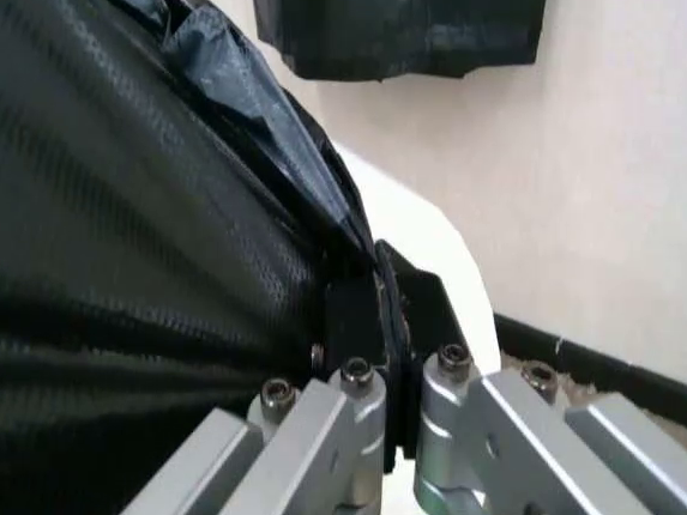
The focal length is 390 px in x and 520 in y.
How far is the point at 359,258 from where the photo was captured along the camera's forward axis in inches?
5.06

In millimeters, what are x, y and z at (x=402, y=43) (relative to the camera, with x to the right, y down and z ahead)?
(52, -144, 350)

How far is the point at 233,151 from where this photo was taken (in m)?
0.123

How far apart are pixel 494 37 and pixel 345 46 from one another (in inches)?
5.13

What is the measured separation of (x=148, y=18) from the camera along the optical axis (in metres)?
0.114

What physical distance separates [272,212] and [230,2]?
0.483m

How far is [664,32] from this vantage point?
305mm

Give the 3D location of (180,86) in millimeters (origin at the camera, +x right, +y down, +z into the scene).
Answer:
(-50, -39, 116)

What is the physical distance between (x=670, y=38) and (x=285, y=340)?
36.3 cm

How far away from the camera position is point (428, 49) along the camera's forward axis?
35.5 cm

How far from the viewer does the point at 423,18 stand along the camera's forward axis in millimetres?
341

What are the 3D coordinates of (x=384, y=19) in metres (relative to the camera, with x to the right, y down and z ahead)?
(0.035, -0.157, 0.341)

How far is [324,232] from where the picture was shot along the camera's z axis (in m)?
0.128

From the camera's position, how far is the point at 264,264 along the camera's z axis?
0.115 m

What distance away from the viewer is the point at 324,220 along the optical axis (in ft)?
0.413

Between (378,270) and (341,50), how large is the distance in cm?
27.1
